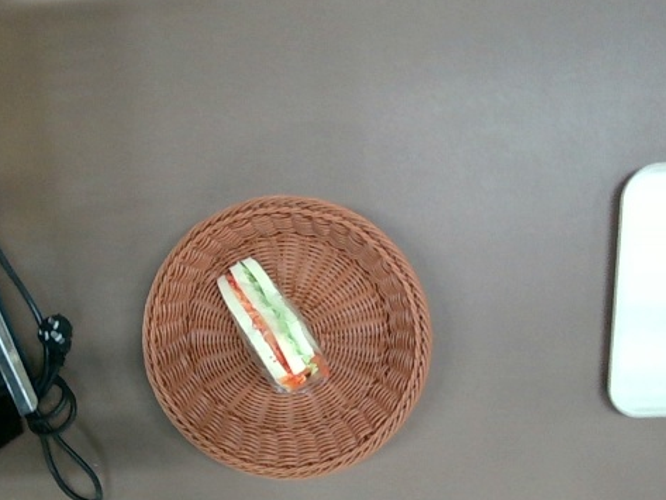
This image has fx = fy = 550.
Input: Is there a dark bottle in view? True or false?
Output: false
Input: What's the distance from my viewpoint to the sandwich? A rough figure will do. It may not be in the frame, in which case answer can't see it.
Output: 514 millimetres
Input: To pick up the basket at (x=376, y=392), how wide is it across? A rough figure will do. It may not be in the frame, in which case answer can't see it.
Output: 294 millimetres
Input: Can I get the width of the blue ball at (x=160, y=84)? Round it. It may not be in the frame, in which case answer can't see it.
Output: can't see it
